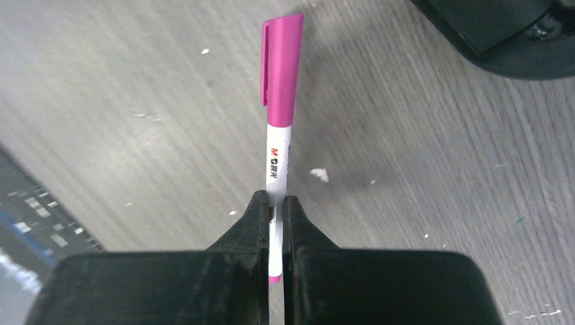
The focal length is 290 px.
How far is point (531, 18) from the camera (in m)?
0.085
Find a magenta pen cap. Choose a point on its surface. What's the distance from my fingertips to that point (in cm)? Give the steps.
Where the fingertips would meet: at (278, 201), depth ≈ 14.9 cm
Magenta pen cap: at (282, 28), depth ≈ 9.8 cm
Forward = object depth - fingertip depth = 9.8 - 14.9 = -5.1 cm
Right of the fingertips ≈ 0.2 cm
Down from the fingertips ≈ -6.4 cm
Total distance = √(forward² + right² + down²) = √((-5.1)² + 0.2² + (-6.4)²) = 8.2 cm
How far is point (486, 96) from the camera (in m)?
0.120
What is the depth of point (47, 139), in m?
0.188
